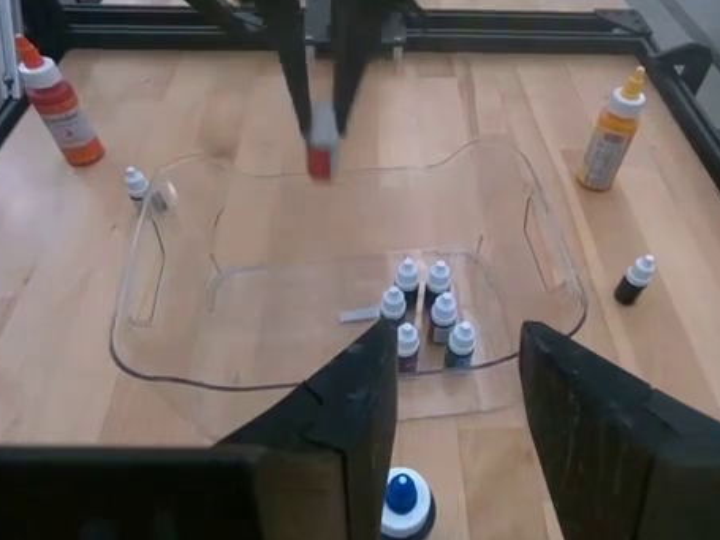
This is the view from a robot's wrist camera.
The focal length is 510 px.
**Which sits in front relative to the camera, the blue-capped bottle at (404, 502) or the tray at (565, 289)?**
the blue-capped bottle

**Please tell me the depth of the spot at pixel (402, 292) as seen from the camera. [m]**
0.38 m

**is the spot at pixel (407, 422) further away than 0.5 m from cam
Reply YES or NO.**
NO

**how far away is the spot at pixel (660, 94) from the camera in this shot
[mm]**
583 mm

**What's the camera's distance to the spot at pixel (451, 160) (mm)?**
517 mm

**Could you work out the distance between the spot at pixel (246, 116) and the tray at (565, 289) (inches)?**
15 in

